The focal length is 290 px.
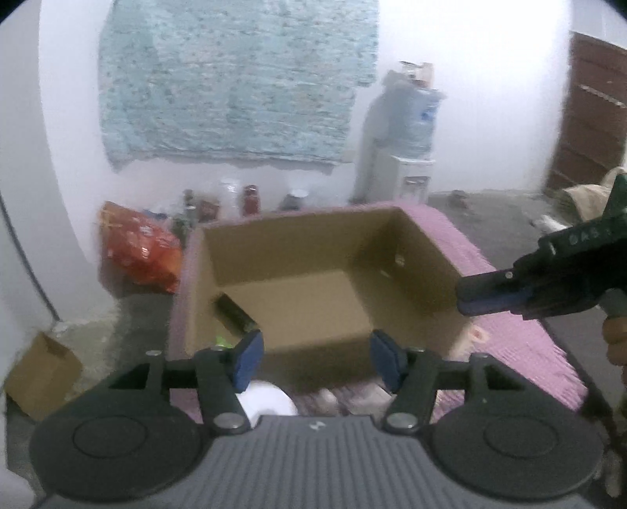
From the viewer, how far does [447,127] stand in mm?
1590

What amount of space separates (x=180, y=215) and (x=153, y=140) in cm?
42.7

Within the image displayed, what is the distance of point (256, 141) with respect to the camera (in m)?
1.366

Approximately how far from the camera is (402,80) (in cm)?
125.8

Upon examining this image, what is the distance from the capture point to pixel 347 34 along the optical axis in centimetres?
109.0

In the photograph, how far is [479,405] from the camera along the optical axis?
60 mm

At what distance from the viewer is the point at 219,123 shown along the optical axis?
1243 mm

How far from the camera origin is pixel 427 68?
3.925 feet

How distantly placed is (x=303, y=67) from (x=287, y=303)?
1264 mm

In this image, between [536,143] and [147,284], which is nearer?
[147,284]

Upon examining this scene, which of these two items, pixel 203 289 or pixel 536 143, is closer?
pixel 203 289

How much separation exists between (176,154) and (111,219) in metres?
0.552

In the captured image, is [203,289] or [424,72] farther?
[424,72]

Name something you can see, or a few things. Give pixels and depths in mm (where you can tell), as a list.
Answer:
- open cardboard box [321,345]: 279 mm
- dark cylinder [235,313]: 400 mm
- red bag [137,251]: 882 mm
- pink cloth [521,352]: 378 mm
- water dispenser [408,157]
- small cardboard box [43,376]

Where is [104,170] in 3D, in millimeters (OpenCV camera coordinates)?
(-1001, -467, 1048)

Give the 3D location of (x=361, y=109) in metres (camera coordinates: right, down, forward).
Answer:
(0.246, -0.877, 1.401)

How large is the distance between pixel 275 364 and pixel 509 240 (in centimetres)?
182.8

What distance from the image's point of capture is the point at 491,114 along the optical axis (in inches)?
62.63
